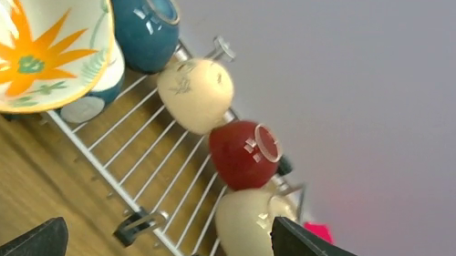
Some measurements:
(1) Which border of the image, left or right, is nearer to the floral bowl at (0, 35)?
A: left
B: right
Solution: A
(2) After exchanging the two side halves of this picture, would the right half contain the part of the floral bowl at (0, 35)?
A: no
B: yes
Solution: B
